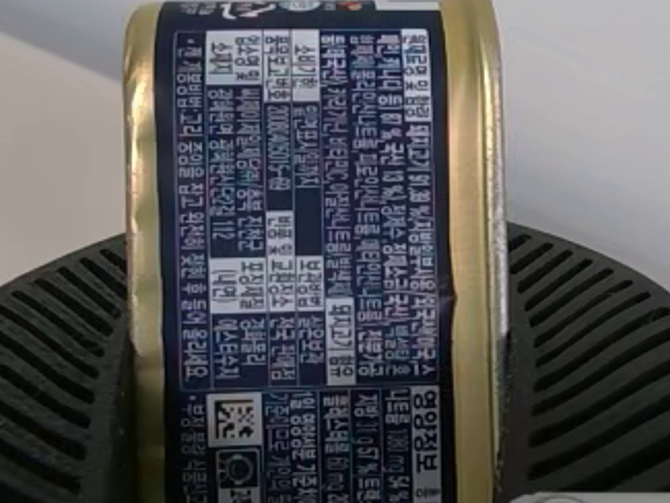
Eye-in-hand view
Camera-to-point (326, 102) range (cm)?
9.4cm

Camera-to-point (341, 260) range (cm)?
9.4cm

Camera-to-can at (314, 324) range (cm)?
9.4cm

